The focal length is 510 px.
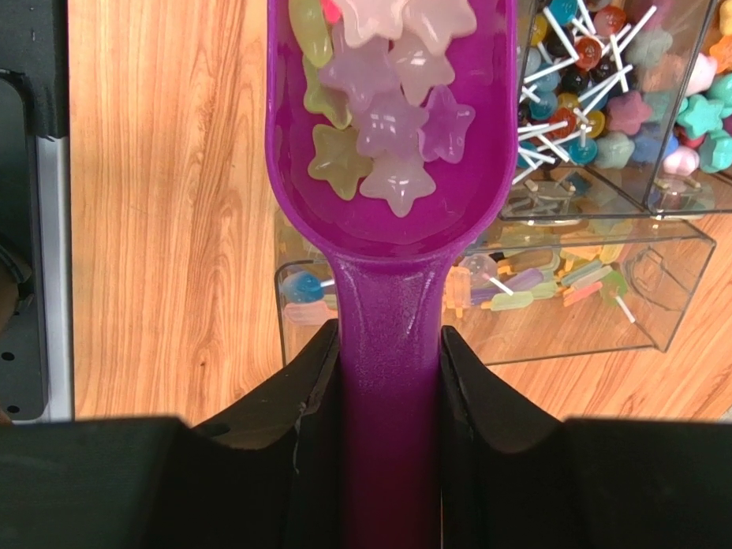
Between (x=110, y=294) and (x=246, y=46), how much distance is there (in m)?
0.155

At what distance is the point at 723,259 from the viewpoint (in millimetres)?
357

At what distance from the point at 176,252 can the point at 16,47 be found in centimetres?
11.3

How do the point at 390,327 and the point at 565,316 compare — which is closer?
the point at 390,327

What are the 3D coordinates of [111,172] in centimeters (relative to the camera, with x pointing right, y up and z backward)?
(-12.4, 5.0, -25.6)

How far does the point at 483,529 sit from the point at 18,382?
0.326m

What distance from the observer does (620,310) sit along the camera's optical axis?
362 millimetres

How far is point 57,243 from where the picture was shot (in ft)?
0.886

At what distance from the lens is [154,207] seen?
268 millimetres

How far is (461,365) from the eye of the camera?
0.105m

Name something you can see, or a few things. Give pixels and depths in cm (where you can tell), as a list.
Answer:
- clear box [656,287]
- purple scoop [389,227]: 9.9 cm

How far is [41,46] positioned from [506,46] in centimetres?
21.4

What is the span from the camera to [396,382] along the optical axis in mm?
103

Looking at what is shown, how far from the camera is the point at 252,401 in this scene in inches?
3.49

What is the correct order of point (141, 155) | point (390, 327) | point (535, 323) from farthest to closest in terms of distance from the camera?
point (535, 323), point (141, 155), point (390, 327)

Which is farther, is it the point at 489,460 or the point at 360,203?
the point at 360,203

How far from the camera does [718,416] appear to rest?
461 mm

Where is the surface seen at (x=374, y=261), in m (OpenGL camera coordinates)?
(0.002, 0.002, -0.096)
